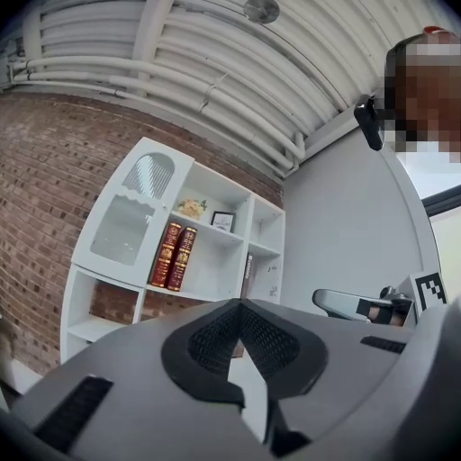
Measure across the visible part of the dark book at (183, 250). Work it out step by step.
True size ≈ 26.7 cm
Edge pixels: (172, 289), (190, 227)
Size in the image = √((190 − 172)² + (289 − 227)²) = 65 px
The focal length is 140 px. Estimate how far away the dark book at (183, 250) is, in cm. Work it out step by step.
Distance from the camera = focal length × true size ÷ size in the image = 140 × 26.7 ÷ 65 = 57.5 cm
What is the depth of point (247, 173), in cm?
131.3
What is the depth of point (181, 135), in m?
1.031
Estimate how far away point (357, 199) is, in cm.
79.3
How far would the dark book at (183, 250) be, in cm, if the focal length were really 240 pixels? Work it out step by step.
Distance from the camera = focal length × true size ÷ size in the image = 240 × 26.7 ÷ 65 = 98.6 cm
